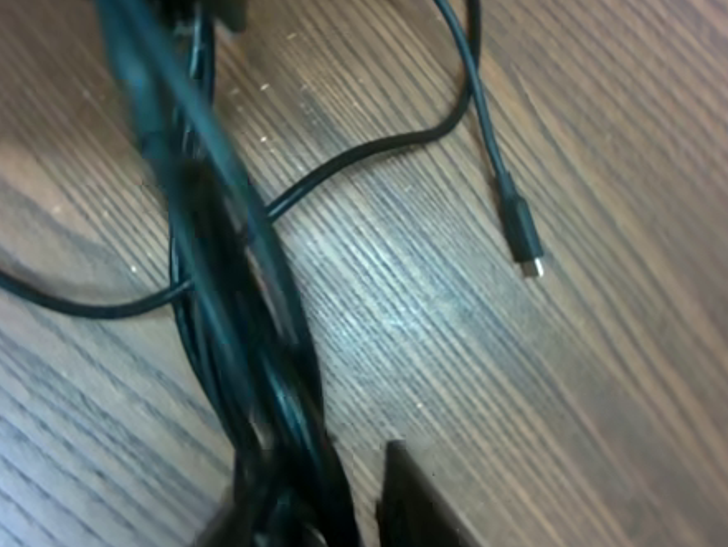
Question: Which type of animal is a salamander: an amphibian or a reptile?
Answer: A salamander is an amphibian.

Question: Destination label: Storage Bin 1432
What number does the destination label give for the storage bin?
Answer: The destination label gives the number 1432.

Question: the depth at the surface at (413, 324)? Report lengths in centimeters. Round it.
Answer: 20

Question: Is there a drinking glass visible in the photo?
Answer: No, there is not.

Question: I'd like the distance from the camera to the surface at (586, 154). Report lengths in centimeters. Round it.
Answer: 22

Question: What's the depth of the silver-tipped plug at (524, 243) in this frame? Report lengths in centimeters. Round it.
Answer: 21

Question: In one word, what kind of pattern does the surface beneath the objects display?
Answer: Woodgrain

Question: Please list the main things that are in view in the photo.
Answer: Black cables, a connector, a wood-grain surface

